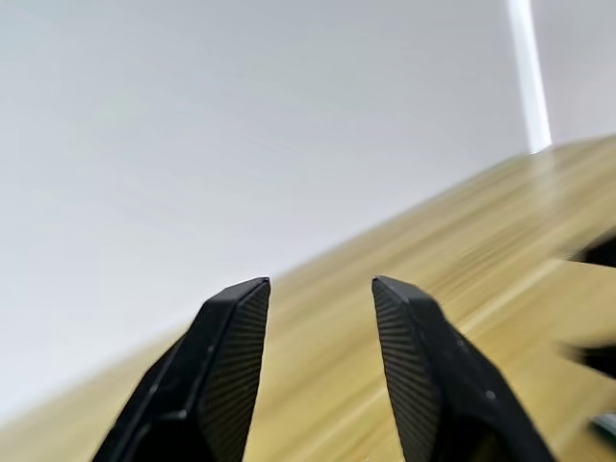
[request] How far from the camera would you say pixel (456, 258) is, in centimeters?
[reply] About 46.2cm.
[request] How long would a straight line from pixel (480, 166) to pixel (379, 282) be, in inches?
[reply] Around 34.0in, point to point.
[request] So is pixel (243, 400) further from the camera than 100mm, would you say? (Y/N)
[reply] N
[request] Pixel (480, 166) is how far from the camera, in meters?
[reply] Its depth is about 0.800m.
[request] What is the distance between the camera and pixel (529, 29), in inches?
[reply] Somewhere near 30.5in.
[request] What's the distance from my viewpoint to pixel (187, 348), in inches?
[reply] 2.4in, roughly.
